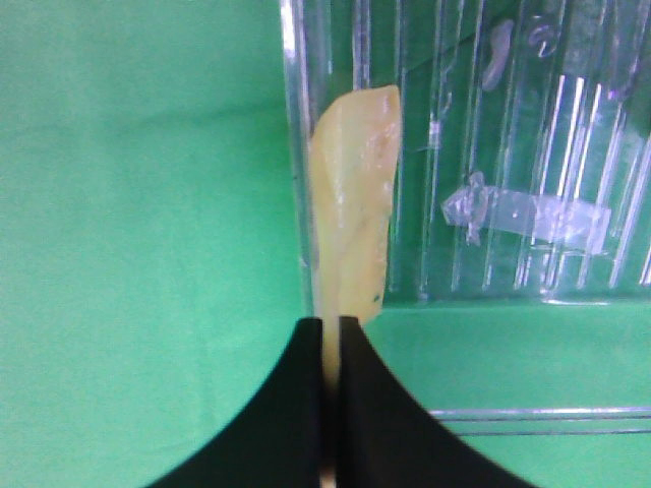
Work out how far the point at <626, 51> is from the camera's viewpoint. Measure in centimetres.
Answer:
14.2 cm
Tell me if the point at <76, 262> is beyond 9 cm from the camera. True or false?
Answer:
true
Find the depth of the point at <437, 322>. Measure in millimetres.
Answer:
191 mm
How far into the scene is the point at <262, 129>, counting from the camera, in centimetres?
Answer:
15.5 cm
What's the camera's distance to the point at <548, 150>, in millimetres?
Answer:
156 mm
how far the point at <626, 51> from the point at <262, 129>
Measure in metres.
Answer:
0.106 m
